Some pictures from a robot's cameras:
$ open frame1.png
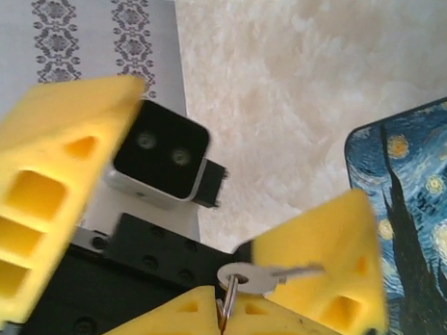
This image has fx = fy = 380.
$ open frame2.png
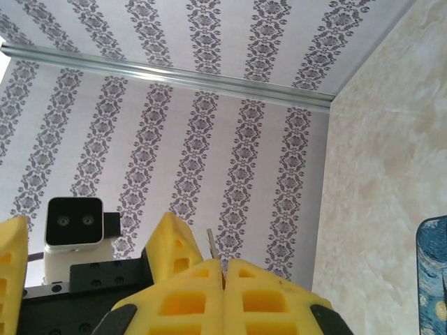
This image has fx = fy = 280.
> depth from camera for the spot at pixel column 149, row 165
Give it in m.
0.741 metres
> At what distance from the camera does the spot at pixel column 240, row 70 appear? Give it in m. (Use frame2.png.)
0.731 metres
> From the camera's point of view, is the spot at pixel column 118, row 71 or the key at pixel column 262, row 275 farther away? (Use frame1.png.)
the spot at pixel column 118, row 71
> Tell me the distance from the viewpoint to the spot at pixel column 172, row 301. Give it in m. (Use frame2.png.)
0.071 metres
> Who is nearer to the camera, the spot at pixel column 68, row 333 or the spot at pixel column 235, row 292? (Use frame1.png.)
the spot at pixel column 235, row 292
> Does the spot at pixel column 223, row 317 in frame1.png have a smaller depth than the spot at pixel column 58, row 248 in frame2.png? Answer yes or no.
yes
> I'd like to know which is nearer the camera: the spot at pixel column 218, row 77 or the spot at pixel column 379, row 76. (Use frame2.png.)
the spot at pixel column 379, row 76
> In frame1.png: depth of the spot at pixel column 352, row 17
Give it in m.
0.316 metres
